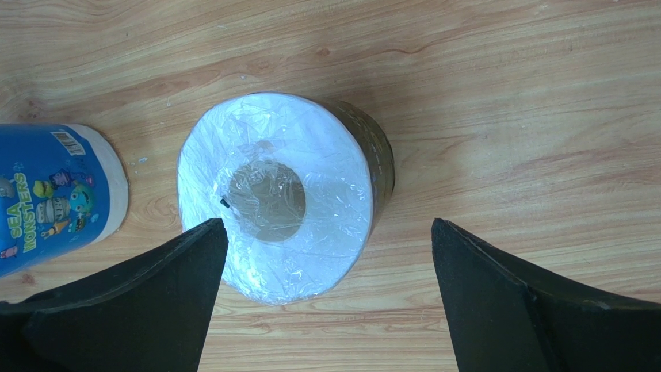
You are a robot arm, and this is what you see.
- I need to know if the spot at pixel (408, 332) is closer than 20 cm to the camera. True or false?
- false
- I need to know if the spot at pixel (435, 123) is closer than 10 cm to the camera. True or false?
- false
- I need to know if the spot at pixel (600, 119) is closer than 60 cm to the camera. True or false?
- true
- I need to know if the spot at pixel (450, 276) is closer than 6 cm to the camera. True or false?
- false
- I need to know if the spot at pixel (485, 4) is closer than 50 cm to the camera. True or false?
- true
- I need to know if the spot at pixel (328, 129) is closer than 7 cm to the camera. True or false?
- false
